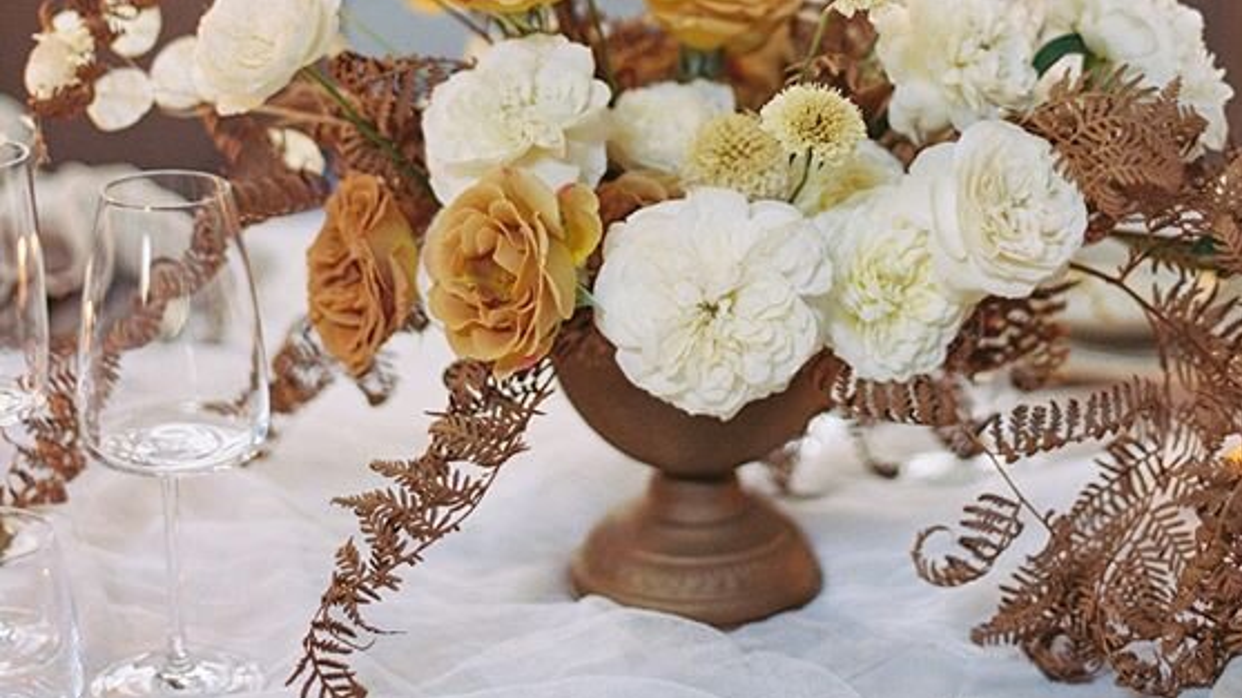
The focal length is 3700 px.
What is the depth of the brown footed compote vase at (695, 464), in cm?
168.6
